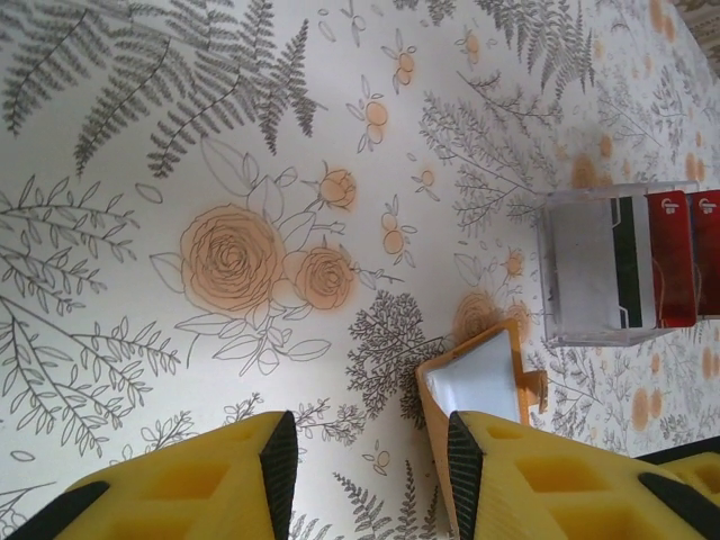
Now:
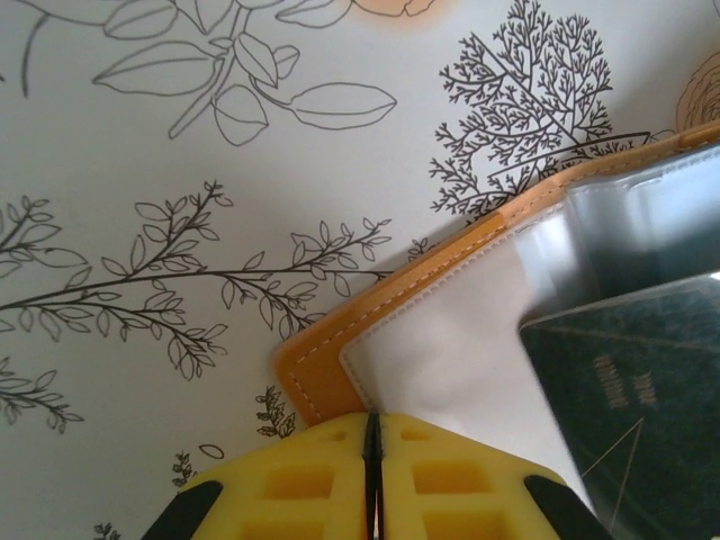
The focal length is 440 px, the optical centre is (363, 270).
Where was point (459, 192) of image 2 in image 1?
[359, 380]
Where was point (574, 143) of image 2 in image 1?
[408, 348]
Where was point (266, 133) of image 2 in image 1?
[278, 367]
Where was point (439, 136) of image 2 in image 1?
[349, 356]
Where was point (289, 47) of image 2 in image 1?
[288, 329]
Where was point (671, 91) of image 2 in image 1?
[449, 316]
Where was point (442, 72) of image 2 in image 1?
[349, 328]
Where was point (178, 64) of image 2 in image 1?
[245, 344]
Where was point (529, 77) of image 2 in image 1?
[386, 322]
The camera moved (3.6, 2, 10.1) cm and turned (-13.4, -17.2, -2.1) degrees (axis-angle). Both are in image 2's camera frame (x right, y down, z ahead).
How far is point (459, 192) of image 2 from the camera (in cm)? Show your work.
In image 1: (359, 380)
Lens distortion: small
Corrected for the turn = (359, 380) rotated by (13.4, 17.2, 2.1) degrees = (491, 279)
Parallax in y = 279 - 192 = 87 px
Pixels from centre = 279 - 270 = 9 px
Depth = (focal length * move down - pixels from centre * move ahead) / parallax = (440 * 2 - 9 * 10.1) / 87 = (880 - 90.9) / 87 = 789.1 / 87 = 9.1 cm
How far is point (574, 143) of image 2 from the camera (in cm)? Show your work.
In image 1: (408, 348)
Lens distortion: small
Corrected for the turn = (408, 348) rotated by (13.4, 17.2, 2.1) degrees = (548, 250)
Parallax in y = 250 - 143 = 107 px
Pixels from centre = 250 - 270 = -20 px
Depth = (focal length * move down - pixels from centre * move ahead) / parallax = (440 * 2 - (-20) * 10.1) / 107 = (880 - (-202)) / 107 = 1082 / 107 = 10.1 cm
